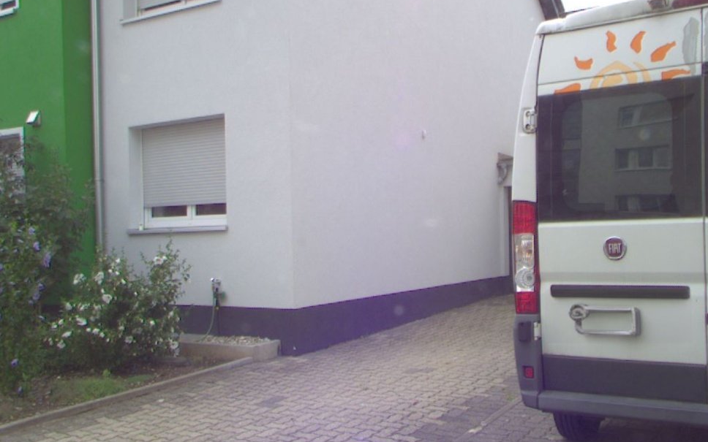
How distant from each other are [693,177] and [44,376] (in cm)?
629

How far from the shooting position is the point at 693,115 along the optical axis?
3465mm

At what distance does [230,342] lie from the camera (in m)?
8.19

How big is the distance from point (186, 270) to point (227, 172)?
50.3 inches

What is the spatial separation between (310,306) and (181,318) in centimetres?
144

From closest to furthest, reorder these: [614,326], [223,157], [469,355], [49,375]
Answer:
[614,326]
[49,375]
[469,355]
[223,157]

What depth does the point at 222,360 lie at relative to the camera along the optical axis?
757 cm

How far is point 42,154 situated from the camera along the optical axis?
958cm

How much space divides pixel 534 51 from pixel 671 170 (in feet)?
3.24

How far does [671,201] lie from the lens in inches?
139

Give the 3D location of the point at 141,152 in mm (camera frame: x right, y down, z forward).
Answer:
(-2815, -865, 9636)

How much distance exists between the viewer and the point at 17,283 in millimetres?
6370

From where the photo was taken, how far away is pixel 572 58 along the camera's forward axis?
3899 mm

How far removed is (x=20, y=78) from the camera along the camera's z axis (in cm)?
982

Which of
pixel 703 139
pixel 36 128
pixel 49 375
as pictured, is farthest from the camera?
pixel 36 128

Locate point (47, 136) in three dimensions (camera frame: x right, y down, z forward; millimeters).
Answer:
(-3998, -1044, 9526)

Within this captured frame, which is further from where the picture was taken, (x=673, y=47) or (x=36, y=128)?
(x=36, y=128)

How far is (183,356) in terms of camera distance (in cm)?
803

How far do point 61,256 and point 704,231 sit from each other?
6.62m

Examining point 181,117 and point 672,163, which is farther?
point 181,117

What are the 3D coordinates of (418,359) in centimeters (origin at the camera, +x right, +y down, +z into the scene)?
(69, 143, 761)

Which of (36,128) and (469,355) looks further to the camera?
(36,128)

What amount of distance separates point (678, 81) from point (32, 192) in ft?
22.9
